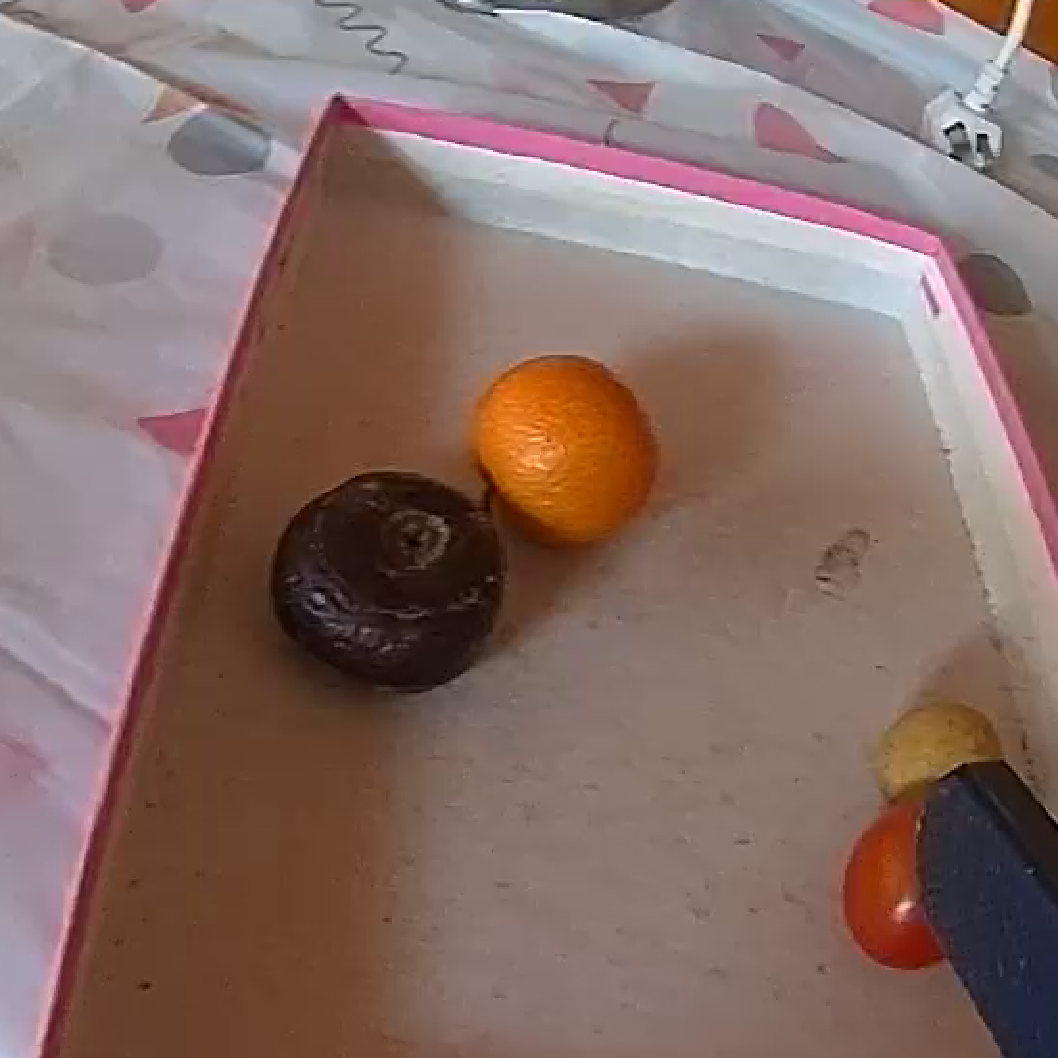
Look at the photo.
If a waterline drawn on the image rose steadily from its bottom edge, which of the dark round fruit at [390, 580] or the red tomato at [886, 888] would it reach last? -> the dark round fruit
Which would be the incorrect pick if the instruction was 'take the one on the right in this view', the red tomato at [886, 888] or the dark round fruit at [390, 580]? -> the dark round fruit
If a level laser beam moves downward across the image from its top, which of the red tomato at [886, 888] or the dark round fruit at [390, 580] does it cross first? -> the dark round fruit
If the image were flipped only top to bottom, which side of the red tomato at [886, 888] would the dark round fruit at [390, 580] be on, right or left? -> left
